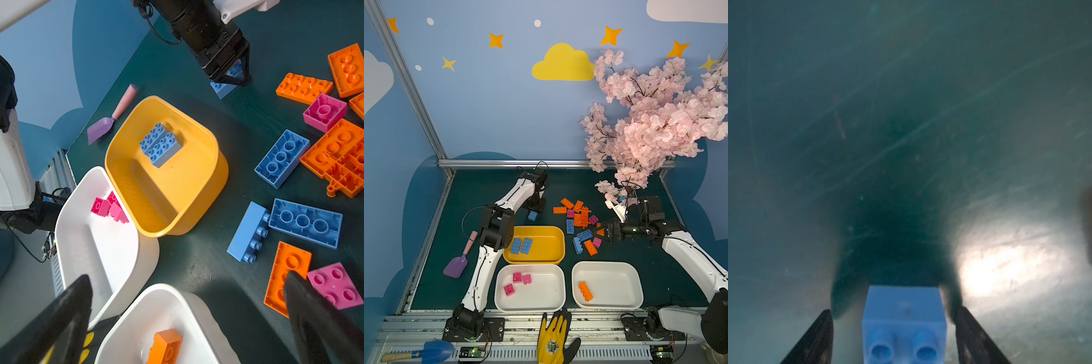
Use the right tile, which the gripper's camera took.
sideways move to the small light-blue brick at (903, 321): 0.4 centimeters to the right
